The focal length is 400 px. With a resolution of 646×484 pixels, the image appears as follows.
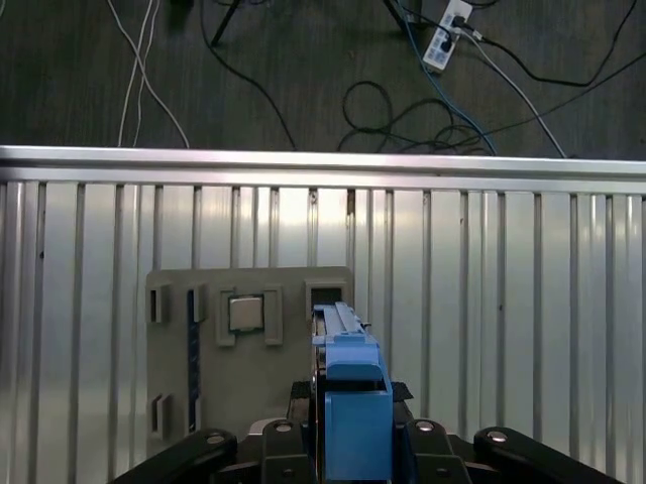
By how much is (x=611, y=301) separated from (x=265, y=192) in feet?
1.271

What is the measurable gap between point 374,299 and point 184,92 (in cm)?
112.4

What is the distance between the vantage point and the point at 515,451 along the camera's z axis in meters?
0.106

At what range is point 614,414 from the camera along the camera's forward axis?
0.420 metres

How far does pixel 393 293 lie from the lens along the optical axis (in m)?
0.418

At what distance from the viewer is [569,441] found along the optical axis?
0.418m

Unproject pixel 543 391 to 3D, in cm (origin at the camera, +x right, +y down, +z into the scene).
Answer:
(23.5, 15.3, 41.8)

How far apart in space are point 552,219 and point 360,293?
0.221 metres

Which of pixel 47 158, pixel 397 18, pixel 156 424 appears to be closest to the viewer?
pixel 156 424

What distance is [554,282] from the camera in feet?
1.388

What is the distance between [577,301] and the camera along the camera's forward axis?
1.391 ft

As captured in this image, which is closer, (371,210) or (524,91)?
(371,210)

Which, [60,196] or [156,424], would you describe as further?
[60,196]

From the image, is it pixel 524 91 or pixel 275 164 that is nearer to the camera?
pixel 275 164

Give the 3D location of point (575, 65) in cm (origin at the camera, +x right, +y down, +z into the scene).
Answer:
(84.8, -60.3, 131.4)

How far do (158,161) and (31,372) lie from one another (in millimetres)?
252

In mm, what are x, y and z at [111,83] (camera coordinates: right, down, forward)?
(-666, -521, 1264)

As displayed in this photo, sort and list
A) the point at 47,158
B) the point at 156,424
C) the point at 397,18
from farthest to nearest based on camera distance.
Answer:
the point at 397,18 → the point at 47,158 → the point at 156,424

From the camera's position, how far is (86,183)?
0.413 meters

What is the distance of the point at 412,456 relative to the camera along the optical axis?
3.99 inches

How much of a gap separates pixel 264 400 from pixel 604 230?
1.314 feet

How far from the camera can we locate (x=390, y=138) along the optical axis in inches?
50.26

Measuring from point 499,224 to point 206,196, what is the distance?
0.312 meters
